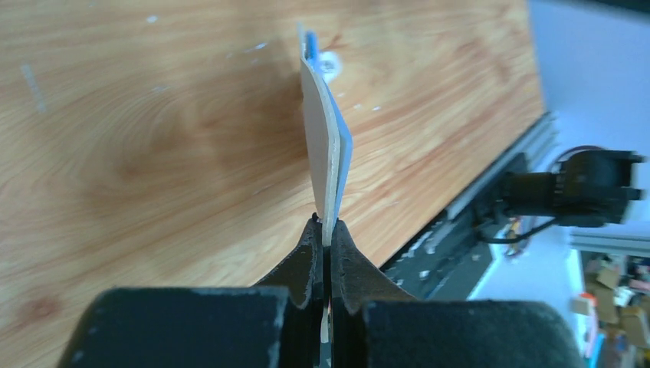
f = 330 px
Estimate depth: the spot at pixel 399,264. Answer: 33.5 cm
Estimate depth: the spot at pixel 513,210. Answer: 47.3 cm
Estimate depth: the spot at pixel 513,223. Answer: 50.7 cm
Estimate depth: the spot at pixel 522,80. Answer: 56.7 cm
